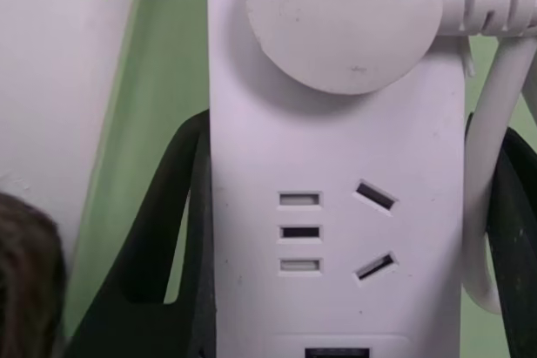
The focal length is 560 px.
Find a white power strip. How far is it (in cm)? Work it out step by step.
Position in the image: (335, 164)
Opposite edges: (212, 143), (462, 137)
Span in pixels = √((462 - 212)² + (143 - 137)²) = 250 px
Real span ≈ 5.1 cm
Depth = focal length × real span / span in pixels = 560 × 5.1 / 250 = 11.4 cm
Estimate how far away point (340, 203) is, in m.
0.115
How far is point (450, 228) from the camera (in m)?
0.116
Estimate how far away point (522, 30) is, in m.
0.104
